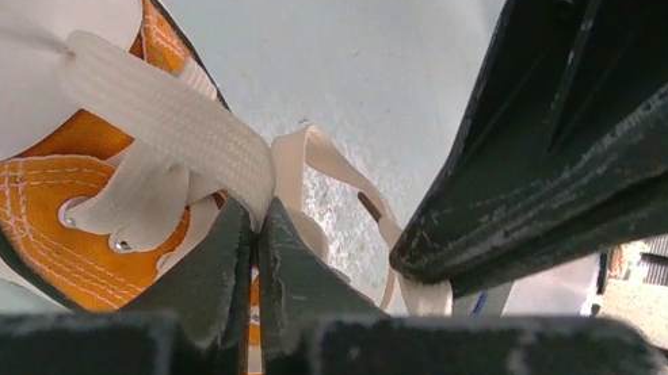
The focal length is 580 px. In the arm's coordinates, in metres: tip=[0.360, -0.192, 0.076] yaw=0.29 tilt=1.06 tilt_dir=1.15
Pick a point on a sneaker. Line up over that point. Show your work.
Sneaker: pixel (45, 182)
Spot straight below the gripper: (254, 204)
Offset right in the image ≈ -0.043 m
Offset up in the image ≈ 0.010 m
Image right, in the arm's axes = (cos(yaw), sin(yaw)) = (cos(0.29), sin(0.29)) = (0.958, 0.286)
Image up, in the arm's axes = (-sin(yaw), cos(yaw)) = (-0.286, 0.958)
Move = offset right × image right + offset up × image up = -0.043 × (0.958, 0.286) + 0.010 × (-0.286, 0.958) = (-0.044, -0.003) m
Target = tip + move = (0.360, -0.192) + (-0.044, -0.003) = (0.316, -0.195) m
Length of the move = √((-0.044)² + (-0.003)²) = 0.044 m
Lined up before moving (within 0.02 m)? 0.044 ≥ 0.02, so no
